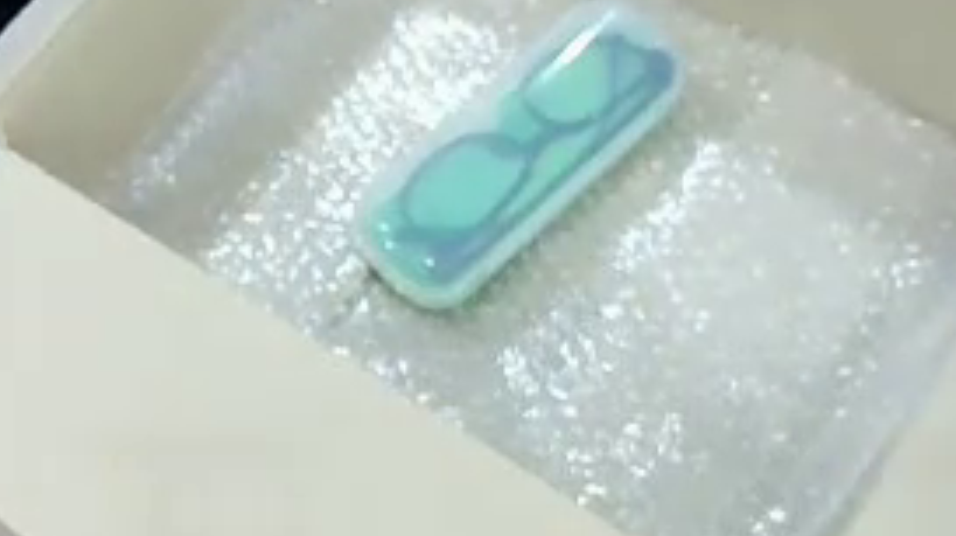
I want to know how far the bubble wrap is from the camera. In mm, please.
489
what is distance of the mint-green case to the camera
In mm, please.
517
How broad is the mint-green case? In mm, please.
58
